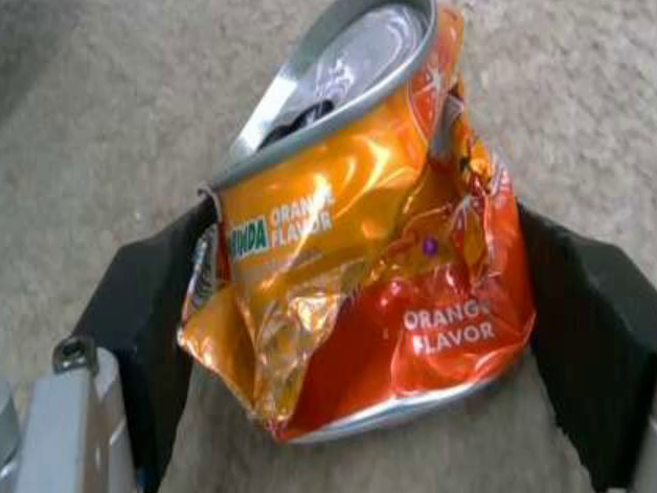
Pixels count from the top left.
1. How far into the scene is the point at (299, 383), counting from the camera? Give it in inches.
4.0 inches
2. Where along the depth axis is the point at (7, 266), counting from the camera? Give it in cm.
14.3 centimetres
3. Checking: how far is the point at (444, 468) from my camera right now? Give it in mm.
114 millimetres
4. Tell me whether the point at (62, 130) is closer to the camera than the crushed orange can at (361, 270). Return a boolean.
False
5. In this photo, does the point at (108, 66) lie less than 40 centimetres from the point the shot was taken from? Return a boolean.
True
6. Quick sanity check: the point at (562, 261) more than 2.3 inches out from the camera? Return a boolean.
True
